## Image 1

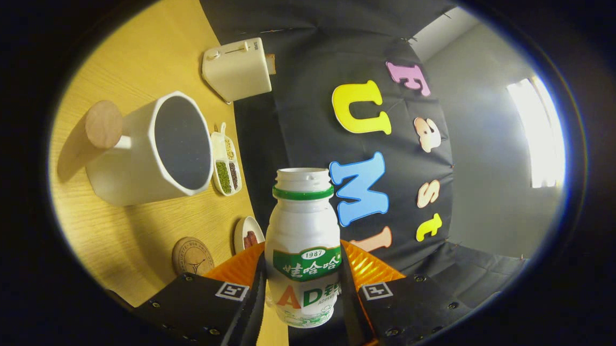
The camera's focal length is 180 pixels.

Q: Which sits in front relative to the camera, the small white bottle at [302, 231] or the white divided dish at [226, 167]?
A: the small white bottle
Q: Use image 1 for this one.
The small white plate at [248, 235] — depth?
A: 37.7 cm
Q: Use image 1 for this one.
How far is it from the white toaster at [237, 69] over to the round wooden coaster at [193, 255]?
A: 46.4 cm
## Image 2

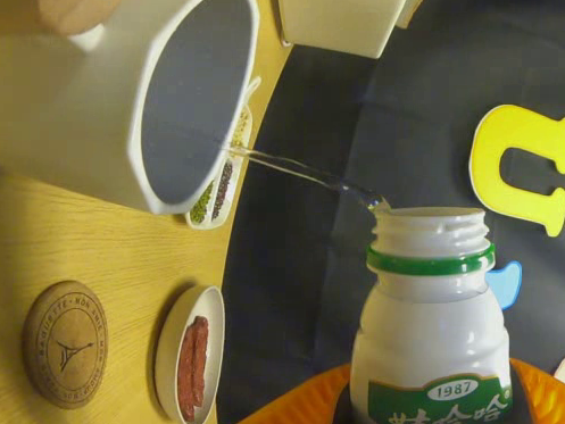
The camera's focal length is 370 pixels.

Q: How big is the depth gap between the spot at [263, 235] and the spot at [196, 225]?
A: 39.0 cm
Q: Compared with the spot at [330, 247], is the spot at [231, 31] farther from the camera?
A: nope
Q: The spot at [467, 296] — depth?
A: 9.3 cm
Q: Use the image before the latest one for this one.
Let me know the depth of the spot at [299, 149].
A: 79.0 cm
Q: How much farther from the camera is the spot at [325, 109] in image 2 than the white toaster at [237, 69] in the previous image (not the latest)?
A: 44.0 cm
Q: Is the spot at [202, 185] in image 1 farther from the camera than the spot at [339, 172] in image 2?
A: nope
